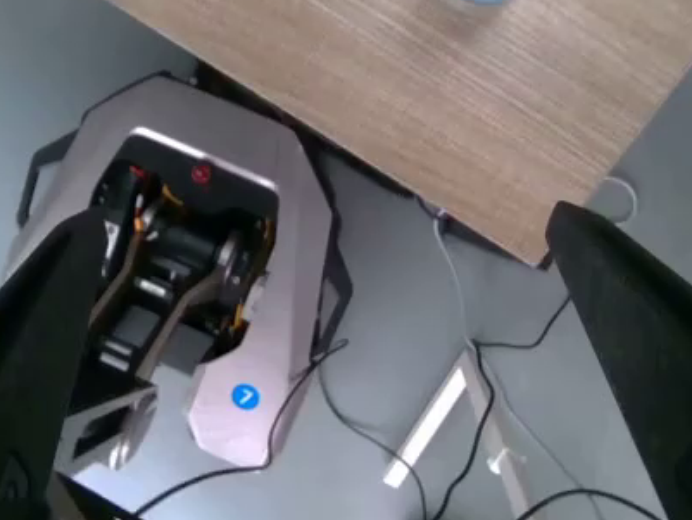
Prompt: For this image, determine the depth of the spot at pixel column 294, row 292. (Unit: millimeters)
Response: Approximately 961 millimeters.

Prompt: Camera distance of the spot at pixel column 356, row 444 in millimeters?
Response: Close to 1266 millimeters.

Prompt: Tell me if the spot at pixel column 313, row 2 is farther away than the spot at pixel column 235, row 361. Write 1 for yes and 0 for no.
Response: 0

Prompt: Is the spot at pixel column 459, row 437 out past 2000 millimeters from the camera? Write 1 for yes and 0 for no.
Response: 0

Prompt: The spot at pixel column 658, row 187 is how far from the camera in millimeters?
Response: 1089 millimeters from the camera.

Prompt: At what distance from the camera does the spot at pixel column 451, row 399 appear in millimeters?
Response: The camera is 1208 millimeters from the spot at pixel column 451, row 399.

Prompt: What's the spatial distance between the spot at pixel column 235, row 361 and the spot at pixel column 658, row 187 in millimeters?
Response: About 820 millimeters, straight-line.

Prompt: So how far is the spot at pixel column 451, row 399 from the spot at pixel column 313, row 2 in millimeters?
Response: They're about 994 millimeters apart.

